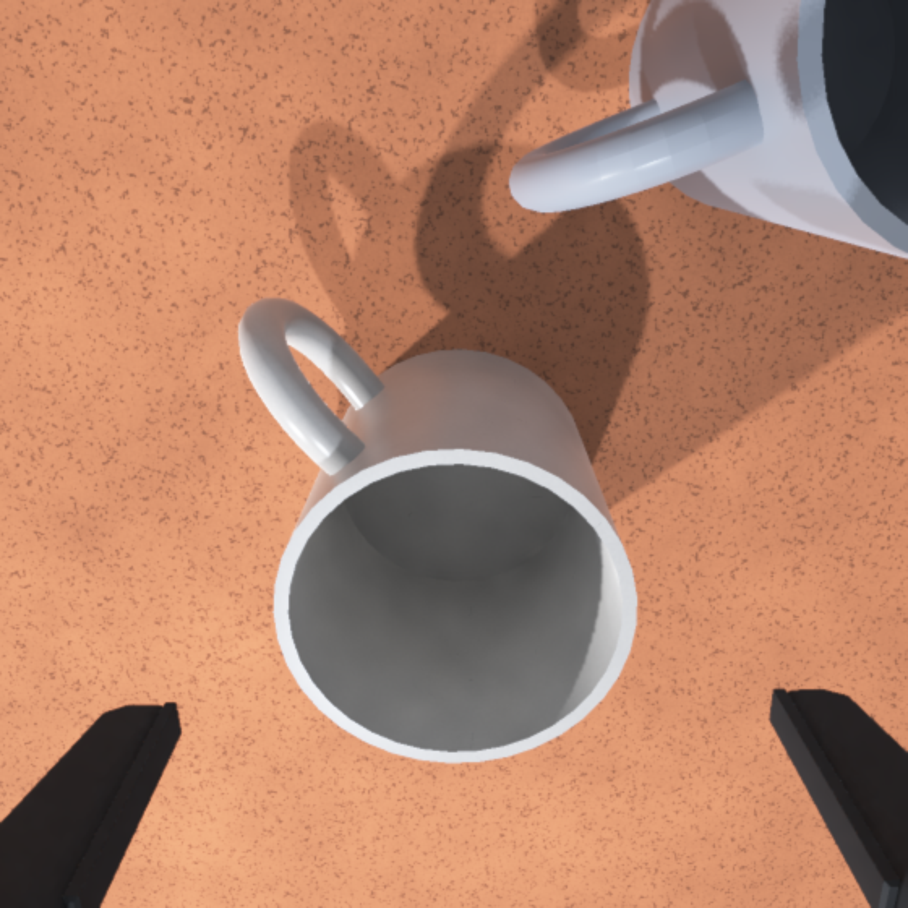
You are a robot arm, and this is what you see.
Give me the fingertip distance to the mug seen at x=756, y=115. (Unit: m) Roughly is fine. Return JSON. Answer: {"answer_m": 0.09}
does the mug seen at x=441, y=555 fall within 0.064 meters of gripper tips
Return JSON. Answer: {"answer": false}
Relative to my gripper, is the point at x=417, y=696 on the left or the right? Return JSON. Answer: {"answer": "left"}
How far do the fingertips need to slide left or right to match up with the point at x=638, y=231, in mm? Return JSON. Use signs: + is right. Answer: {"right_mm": 46}
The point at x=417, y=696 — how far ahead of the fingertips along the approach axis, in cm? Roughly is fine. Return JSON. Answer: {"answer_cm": 9}
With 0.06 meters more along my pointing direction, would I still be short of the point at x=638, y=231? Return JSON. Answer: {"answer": true}
